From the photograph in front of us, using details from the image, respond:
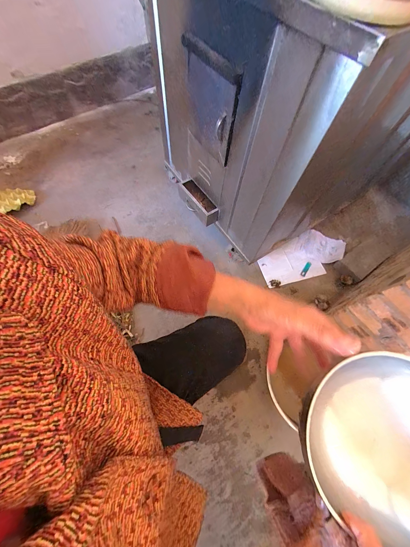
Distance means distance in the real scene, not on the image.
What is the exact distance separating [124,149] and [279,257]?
0.999m

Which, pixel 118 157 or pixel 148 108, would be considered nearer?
pixel 118 157

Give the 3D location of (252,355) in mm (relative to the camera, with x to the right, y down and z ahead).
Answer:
(168, 304, 786)

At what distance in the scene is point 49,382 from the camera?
0.141 meters

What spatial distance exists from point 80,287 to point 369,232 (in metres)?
1.363

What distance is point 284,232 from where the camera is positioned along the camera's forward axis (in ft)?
2.650

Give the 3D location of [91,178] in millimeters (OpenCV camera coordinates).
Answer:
(-642, -523, 1194)

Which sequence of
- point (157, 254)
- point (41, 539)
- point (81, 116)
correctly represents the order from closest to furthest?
point (41, 539)
point (157, 254)
point (81, 116)

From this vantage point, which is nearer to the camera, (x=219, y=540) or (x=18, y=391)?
(x=18, y=391)

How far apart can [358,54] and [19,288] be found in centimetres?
46.9

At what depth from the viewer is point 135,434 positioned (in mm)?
201

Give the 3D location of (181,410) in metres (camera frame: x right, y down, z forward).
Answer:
(-0.044, 0.246, 0.373)

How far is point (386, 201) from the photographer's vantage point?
115.0 centimetres

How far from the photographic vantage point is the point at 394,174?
1100 millimetres

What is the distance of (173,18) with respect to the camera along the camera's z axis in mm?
619

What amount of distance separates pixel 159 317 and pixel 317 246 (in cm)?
76.2

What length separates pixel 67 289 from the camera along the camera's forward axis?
0.587 ft

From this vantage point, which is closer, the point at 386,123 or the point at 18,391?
the point at 18,391

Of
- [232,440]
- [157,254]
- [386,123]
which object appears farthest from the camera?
[232,440]

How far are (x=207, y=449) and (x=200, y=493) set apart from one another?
315 mm

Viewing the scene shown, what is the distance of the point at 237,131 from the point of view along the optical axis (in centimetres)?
56.3

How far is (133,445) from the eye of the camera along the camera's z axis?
0.658 feet
